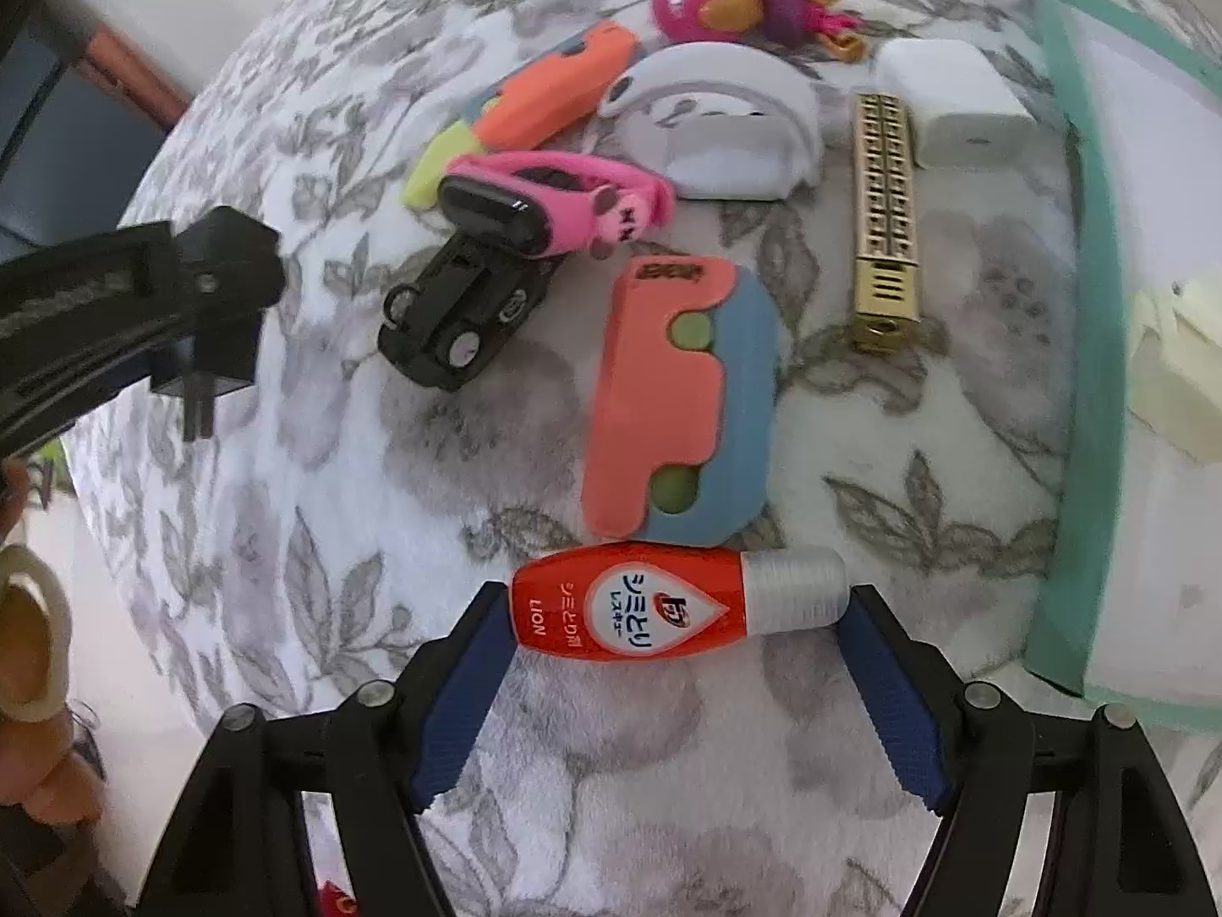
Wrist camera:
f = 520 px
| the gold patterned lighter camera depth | 0.117 m |
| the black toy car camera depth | 0.129 m |
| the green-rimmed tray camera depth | 0.110 m |
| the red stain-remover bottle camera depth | 0.106 m |
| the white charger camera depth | 0.113 m |
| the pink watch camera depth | 0.116 m |
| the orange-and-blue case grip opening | 0.043 m |
